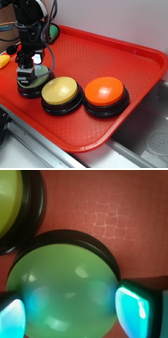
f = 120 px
Prompt: Given 200 millimetres, is the spot at (84, 202) nearer the camera than that?
Response: Yes.

Prompt: How far into the scene is the spot at (130, 220), counting from the camera? Roughly is fine. Don't use digits.
Response: Ninety-seven millimetres.

Prompt: Please tell me the depth of the dome near (64, 289) as seen from the camera. Roughly is fine. Don't use digits.
Response: Sixty-four millimetres.

Prompt: I wonder if the spot at (147, 269) is further away from the camera than the spot at (86, 275).
Response: Yes.

